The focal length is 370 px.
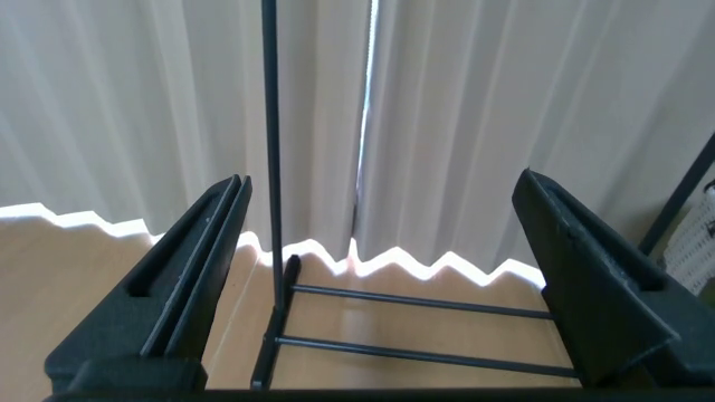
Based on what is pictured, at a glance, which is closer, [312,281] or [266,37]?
[266,37]

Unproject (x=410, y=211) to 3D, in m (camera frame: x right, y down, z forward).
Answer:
(0.159, 0.032, 1.006)

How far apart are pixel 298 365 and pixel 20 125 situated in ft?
3.194

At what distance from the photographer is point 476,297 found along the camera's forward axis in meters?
1.024

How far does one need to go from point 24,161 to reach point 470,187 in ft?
4.141

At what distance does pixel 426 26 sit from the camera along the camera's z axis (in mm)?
746

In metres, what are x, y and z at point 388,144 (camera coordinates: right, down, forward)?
(0.086, -0.133, 0.881)

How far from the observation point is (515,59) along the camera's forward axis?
757 mm

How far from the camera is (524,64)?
29.70 inches

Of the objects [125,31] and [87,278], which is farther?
[87,278]

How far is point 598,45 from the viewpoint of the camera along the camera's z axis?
0.722 meters

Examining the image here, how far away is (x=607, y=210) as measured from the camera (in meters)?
0.912

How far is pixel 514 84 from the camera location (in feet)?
2.562

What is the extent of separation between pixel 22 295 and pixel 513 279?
132.8 centimetres

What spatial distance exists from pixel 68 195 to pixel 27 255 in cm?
19.4

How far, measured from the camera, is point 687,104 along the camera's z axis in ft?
2.476

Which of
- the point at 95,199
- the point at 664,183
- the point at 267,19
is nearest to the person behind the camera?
the point at 267,19

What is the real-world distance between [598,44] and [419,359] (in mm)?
770

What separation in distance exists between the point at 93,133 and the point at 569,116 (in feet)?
3.842

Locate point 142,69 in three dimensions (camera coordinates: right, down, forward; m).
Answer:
(-0.489, -0.303, 0.849)

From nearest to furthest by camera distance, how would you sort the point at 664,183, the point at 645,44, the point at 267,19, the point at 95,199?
the point at 267,19, the point at 645,44, the point at 664,183, the point at 95,199

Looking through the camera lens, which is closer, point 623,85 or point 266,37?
point 266,37

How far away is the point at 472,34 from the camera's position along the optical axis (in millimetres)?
709
